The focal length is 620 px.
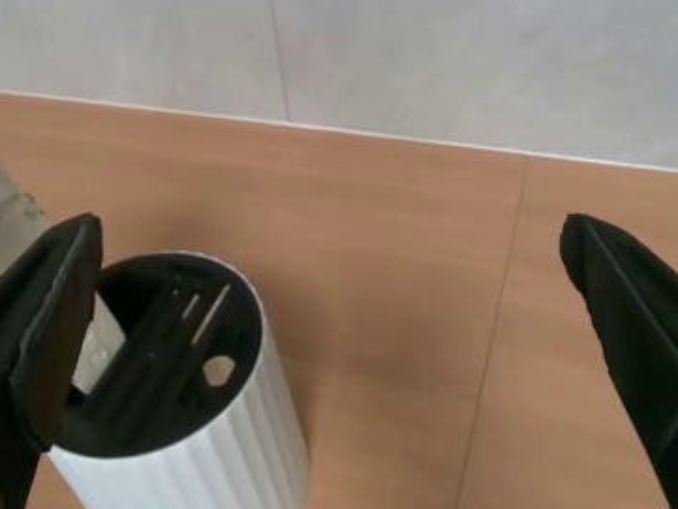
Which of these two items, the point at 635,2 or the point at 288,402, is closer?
the point at 288,402

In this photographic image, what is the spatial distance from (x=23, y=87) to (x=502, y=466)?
0.91m

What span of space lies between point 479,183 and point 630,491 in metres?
0.39

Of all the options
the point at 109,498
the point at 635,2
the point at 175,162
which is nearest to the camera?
the point at 109,498

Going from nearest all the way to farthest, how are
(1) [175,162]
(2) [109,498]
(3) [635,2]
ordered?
(2) [109,498] → (3) [635,2] → (1) [175,162]

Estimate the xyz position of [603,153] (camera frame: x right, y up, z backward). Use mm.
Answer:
(312, 121, -754)

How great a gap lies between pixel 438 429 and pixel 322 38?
48.0 cm

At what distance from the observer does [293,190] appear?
2.598 ft

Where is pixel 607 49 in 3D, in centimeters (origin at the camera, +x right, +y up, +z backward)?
(28.2, 21.6, -66.7)

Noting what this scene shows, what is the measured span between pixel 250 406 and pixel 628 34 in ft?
1.83

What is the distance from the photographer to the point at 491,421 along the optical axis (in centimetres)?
53.7

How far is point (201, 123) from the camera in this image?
0.91 meters

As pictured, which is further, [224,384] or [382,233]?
[382,233]

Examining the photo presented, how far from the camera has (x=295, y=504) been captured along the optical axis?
45.0 cm

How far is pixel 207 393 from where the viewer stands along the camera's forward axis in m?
0.34

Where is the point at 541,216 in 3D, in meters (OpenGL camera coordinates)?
(0.228, 0.043, -0.718)

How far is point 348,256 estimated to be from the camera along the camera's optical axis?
697 millimetres

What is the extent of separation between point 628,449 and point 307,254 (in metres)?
0.37

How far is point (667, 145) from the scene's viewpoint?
2.385 feet

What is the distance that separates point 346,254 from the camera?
2.296 ft

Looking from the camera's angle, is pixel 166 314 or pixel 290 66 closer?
pixel 166 314

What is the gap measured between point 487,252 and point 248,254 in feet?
0.88

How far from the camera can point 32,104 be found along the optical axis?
984 millimetres
